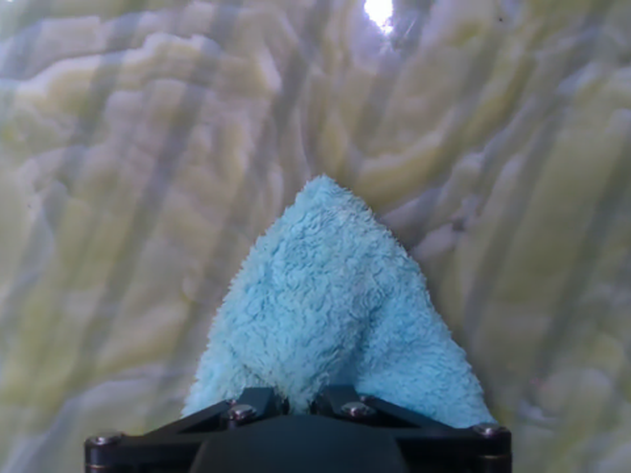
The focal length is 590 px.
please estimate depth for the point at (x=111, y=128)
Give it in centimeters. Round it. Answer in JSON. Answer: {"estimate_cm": 27}
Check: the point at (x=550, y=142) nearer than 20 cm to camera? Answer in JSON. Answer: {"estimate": false}
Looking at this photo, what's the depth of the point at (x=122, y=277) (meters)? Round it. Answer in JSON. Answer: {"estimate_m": 0.27}
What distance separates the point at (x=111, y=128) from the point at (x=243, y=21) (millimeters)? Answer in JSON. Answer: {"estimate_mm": 77}
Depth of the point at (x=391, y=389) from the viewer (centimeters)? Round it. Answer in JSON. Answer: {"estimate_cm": 18}
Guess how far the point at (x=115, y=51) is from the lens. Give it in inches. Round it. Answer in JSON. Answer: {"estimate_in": 11}
